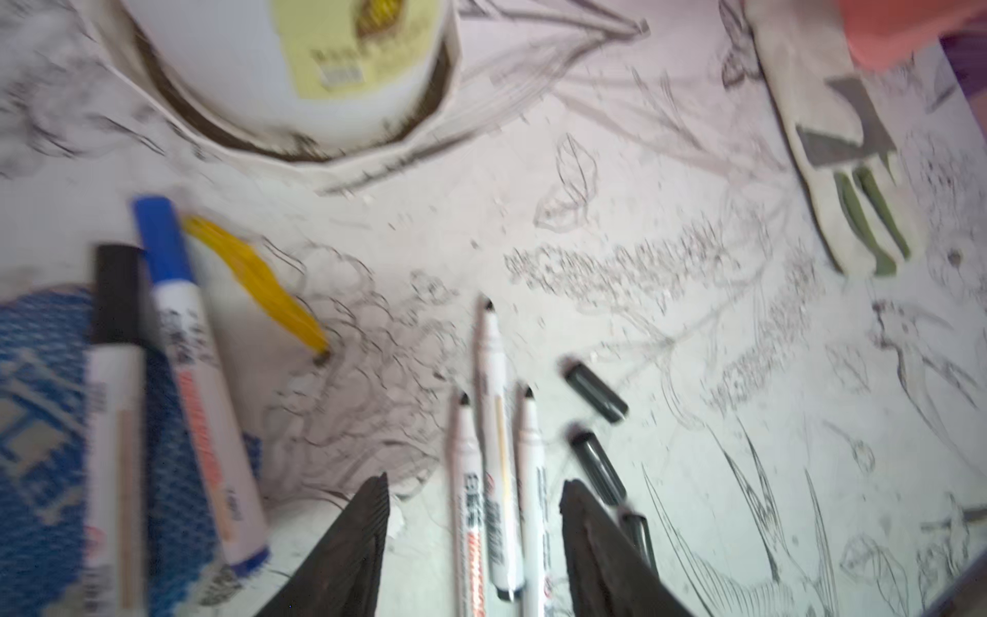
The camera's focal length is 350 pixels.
If horizontal pixel positions are counted from the image's right edge, is the blue cap at [159, 225]'s value smaller or larger than the gripper's? larger
The blue cap at [159, 225] would vanish from the frame earliest under a pan in which direction, right or left? right
